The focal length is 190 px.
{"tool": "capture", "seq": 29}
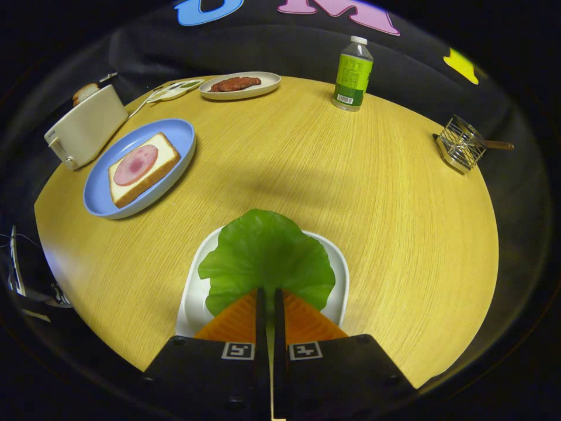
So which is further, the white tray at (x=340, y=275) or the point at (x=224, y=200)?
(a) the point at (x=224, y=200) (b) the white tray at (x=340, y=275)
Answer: (a)
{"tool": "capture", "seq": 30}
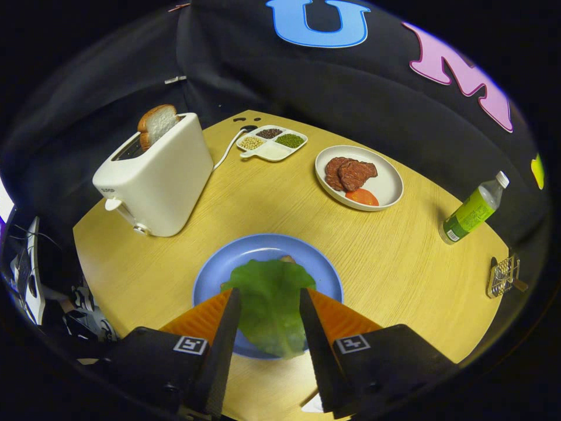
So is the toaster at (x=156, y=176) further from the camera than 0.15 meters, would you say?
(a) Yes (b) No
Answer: (a)
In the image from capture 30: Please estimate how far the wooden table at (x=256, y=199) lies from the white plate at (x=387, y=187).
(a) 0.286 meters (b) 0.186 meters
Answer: (a)
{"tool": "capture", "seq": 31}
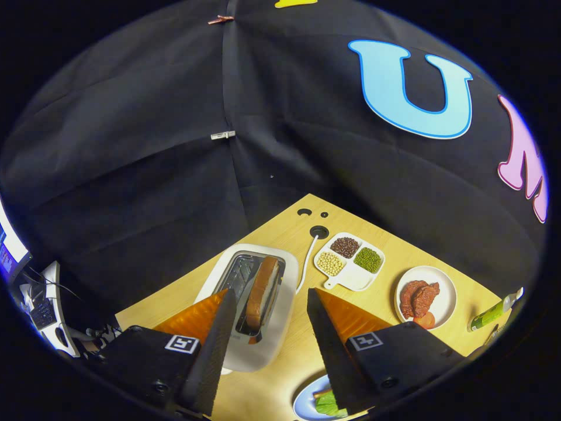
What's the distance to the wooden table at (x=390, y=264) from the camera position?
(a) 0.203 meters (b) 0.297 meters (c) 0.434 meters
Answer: (c)
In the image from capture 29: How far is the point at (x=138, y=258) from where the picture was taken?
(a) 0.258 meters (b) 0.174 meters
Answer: (b)
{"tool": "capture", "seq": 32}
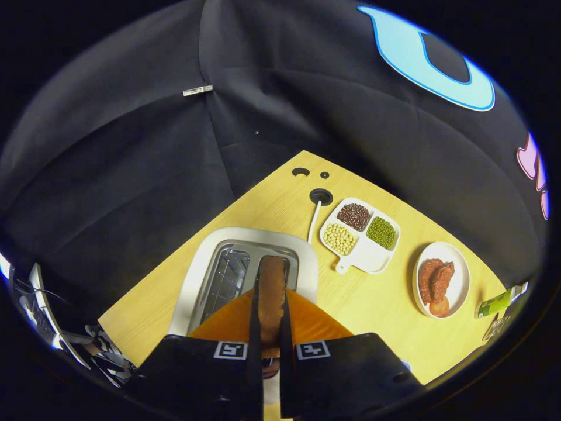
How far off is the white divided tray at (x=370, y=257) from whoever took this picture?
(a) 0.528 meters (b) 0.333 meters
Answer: (b)
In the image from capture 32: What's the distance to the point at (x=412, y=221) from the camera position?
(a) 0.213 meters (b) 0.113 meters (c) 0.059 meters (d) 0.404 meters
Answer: (d)
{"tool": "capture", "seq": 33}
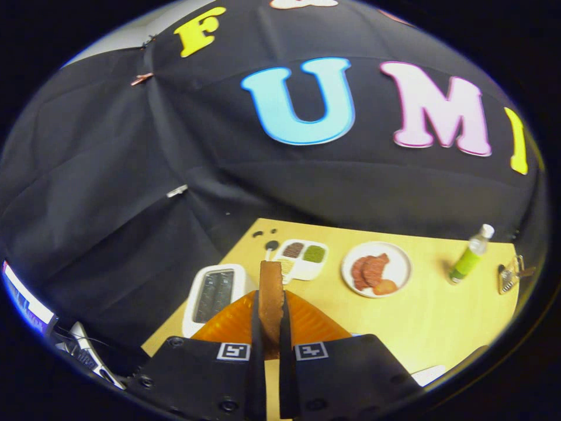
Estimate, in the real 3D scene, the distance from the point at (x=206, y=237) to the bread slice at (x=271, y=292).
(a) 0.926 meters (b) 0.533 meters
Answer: (a)
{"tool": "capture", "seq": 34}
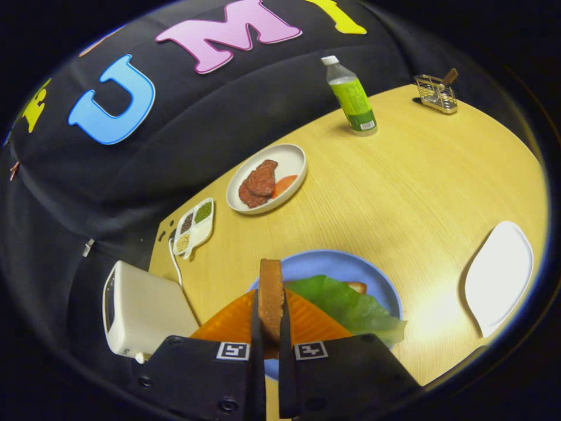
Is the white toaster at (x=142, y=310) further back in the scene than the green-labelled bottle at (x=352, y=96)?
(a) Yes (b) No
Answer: (b)
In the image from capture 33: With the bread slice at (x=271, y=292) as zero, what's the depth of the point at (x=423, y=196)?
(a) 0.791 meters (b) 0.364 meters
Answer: (b)
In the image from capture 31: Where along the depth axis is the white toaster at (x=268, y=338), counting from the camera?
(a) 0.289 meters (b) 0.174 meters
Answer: (b)
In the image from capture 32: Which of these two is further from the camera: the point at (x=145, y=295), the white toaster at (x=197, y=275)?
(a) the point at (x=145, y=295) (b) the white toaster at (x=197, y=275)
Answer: (a)
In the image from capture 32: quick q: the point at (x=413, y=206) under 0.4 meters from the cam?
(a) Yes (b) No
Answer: (b)
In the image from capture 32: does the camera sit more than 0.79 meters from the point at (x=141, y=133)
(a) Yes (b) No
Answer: (b)
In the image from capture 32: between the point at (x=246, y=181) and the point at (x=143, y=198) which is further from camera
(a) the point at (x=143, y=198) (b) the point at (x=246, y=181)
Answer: (b)
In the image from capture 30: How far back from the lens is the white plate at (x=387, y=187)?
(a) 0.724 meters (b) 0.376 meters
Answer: (b)
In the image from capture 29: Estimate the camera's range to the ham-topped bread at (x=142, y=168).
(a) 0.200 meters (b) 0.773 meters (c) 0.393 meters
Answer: (a)
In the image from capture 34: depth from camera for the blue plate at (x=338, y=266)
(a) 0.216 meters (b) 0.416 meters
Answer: (a)
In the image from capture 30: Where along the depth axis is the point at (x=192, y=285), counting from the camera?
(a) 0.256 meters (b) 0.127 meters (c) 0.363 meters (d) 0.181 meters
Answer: (a)
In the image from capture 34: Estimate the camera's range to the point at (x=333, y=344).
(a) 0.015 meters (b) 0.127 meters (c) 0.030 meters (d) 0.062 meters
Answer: (d)
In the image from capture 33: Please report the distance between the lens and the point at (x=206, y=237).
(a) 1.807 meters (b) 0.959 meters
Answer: (b)
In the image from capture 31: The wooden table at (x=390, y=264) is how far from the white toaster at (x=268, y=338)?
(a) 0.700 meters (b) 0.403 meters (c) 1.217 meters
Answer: (b)
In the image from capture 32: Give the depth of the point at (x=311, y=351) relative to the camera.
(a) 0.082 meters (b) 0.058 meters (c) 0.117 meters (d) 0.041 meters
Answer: (b)
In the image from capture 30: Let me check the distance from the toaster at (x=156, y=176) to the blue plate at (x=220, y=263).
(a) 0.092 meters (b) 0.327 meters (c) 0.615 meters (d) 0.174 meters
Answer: (d)
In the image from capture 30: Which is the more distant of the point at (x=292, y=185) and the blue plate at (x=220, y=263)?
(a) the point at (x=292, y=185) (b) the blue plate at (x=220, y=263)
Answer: (a)
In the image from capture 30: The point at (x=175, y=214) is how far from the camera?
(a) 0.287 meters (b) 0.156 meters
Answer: (a)
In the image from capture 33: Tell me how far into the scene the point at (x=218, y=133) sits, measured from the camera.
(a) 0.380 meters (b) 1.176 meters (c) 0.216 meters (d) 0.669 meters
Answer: (d)
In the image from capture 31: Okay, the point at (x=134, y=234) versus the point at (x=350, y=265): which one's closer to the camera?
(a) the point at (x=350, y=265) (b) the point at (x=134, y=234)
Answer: (a)
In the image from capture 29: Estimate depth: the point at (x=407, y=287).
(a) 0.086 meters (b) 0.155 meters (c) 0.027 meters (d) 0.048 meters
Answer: (b)
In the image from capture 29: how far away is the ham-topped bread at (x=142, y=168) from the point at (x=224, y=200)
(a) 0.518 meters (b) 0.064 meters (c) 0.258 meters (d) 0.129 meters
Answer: (d)
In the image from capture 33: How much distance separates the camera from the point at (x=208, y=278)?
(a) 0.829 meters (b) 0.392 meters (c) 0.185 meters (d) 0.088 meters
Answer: (b)
